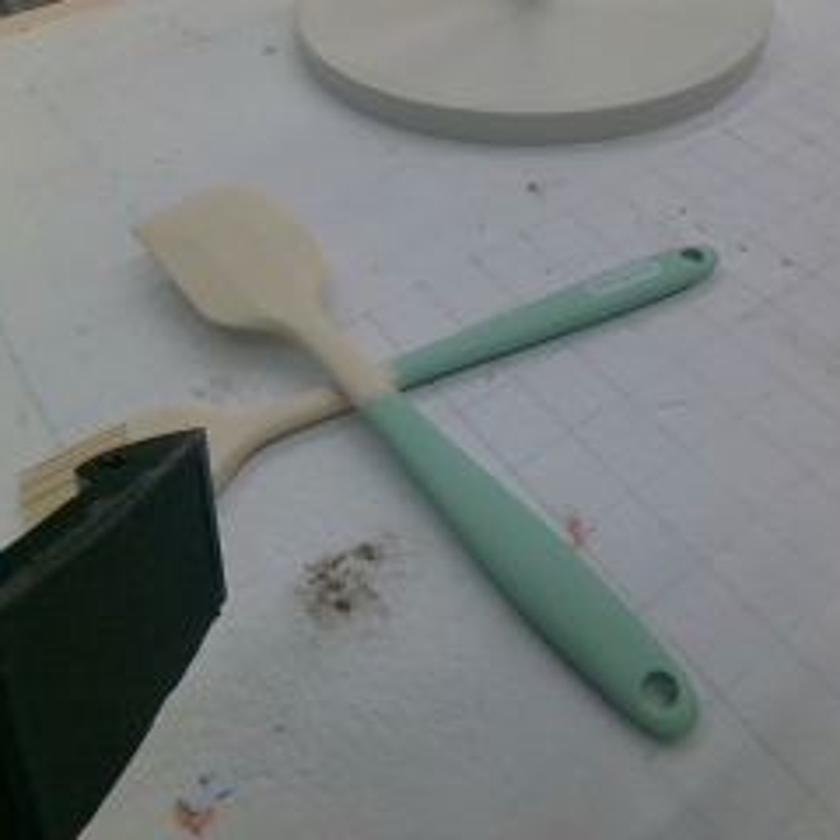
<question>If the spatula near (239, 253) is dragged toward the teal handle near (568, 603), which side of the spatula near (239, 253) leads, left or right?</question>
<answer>right</answer>
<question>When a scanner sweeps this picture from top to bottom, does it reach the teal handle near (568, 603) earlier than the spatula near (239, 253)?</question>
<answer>no</answer>
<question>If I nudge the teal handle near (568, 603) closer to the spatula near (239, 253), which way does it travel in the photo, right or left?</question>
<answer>left</answer>
